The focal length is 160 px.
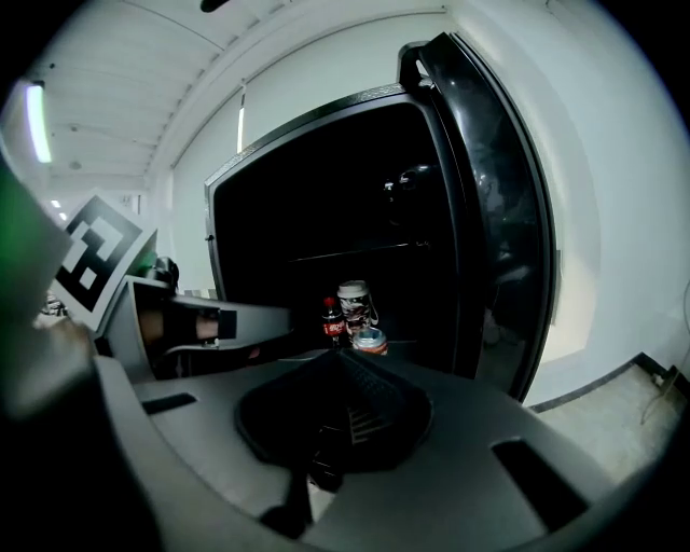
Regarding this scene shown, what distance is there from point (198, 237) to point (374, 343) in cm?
183.2

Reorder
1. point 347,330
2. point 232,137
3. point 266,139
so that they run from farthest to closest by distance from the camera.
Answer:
point 232,137, point 347,330, point 266,139

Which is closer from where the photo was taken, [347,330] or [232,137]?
[347,330]

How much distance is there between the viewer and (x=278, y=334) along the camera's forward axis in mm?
96

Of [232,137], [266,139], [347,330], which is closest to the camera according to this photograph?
[266,139]

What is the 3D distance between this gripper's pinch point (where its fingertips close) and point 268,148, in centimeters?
23.6

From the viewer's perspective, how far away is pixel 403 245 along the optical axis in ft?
1.340

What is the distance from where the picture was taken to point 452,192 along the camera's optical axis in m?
0.108

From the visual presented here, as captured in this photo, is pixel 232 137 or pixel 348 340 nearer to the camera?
pixel 348 340

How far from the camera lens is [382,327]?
46.5 cm

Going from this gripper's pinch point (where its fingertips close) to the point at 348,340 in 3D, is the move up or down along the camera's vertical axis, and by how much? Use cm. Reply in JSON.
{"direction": "down", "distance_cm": 13.5}

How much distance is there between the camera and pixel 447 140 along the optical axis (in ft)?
0.324

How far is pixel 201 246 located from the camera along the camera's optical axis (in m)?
1.262

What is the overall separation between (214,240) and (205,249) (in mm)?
1480

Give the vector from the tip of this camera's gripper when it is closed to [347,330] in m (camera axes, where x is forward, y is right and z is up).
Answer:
(0.329, 0.018, -0.104)

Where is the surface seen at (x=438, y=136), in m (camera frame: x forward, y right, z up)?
(0.102, 0.080, 0.116)

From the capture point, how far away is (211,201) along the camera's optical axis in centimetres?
21.8

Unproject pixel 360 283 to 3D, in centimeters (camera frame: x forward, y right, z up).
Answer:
(42.5, 4.5, -2.5)

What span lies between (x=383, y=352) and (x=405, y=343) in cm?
20.9

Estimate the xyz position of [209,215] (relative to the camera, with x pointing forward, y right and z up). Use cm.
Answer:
(22.3, -22.9, 10.0)

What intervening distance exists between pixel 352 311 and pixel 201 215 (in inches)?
67.06

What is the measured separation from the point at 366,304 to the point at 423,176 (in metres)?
0.329

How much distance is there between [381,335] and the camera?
11.06 inches

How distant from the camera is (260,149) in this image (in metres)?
0.168

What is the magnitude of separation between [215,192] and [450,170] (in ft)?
1.060
